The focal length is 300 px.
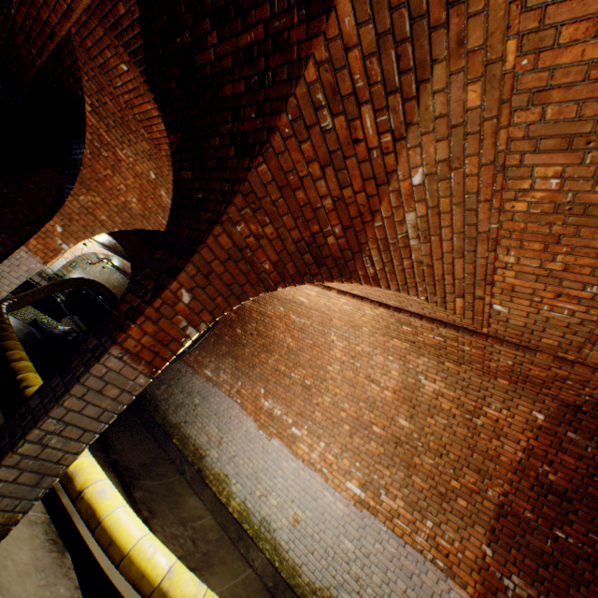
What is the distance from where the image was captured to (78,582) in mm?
3193

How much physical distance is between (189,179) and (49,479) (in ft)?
8.89

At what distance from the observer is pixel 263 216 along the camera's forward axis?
2.54 meters

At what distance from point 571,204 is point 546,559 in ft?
15.8

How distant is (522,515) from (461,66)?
5.55m

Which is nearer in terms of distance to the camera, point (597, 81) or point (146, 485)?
point (597, 81)

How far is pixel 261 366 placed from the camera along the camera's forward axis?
7.81m

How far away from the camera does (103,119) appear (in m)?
4.84

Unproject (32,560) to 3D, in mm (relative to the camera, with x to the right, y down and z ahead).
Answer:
(-2687, 2631, 3012)

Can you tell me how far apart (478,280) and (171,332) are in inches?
117

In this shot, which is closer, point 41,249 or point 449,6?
point 449,6

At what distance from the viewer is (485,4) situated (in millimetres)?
1525

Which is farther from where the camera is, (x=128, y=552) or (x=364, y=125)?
(x=128, y=552)

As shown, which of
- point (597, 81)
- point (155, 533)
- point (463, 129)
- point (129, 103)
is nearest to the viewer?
point (597, 81)

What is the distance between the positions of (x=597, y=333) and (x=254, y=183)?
3.26m

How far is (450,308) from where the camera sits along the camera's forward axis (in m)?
3.48

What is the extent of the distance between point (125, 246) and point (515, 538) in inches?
508

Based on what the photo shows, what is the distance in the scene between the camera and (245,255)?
8.84 feet

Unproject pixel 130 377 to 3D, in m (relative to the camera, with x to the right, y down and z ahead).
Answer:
(-1.39, 0.65, 2.46)

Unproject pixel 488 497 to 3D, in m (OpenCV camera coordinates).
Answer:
(2.86, 3.00, 4.52)

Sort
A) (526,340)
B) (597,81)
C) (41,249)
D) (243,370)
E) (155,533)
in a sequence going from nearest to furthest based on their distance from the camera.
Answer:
(597,81) → (526,340) → (155,533) → (41,249) → (243,370)

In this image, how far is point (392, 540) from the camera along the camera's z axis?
4809 mm

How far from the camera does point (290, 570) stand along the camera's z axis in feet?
16.7
